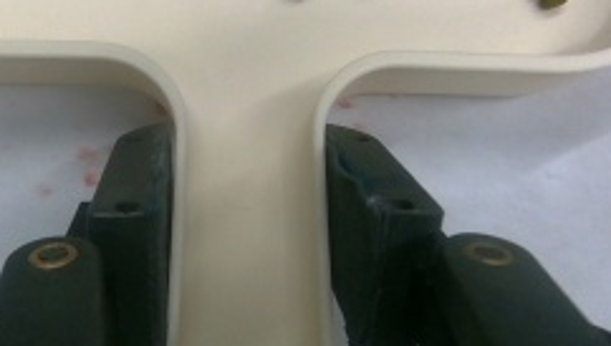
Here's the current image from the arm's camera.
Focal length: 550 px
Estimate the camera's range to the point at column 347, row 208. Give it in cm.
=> 8 centimetres
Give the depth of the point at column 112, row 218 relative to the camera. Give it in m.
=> 0.06 metres
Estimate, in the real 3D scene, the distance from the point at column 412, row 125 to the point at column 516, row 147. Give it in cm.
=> 2 centimetres
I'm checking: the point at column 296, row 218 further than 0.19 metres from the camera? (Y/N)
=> N
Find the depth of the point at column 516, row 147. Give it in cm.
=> 12 centimetres
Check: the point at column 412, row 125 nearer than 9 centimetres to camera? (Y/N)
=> N
